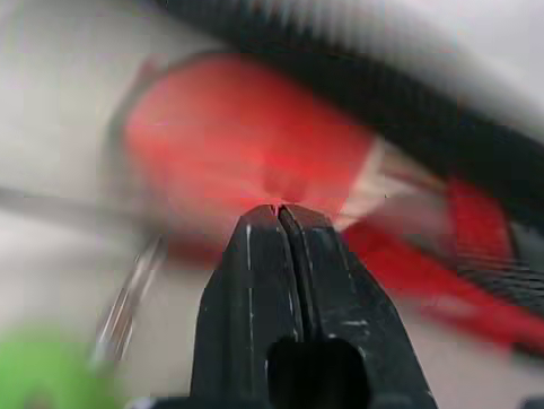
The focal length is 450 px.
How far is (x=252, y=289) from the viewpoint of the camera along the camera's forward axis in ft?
0.216

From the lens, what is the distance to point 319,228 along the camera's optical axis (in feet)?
0.260

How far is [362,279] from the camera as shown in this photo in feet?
0.235

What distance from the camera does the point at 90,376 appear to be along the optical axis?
0.157 metres

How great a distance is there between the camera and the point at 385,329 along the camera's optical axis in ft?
0.213

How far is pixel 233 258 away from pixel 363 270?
2.1 centimetres

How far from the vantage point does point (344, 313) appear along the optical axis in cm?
6.5

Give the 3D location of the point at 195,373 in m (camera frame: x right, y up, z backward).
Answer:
(-0.011, -0.023, -0.062)

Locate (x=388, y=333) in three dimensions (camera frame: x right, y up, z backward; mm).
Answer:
(16, -18, -65)

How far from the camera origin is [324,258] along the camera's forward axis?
7.3cm

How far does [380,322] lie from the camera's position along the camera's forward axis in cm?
6.6

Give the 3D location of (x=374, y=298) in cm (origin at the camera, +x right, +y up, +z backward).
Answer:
(1.5, -1.4, -6.9)

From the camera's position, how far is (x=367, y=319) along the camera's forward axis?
65 millimetres
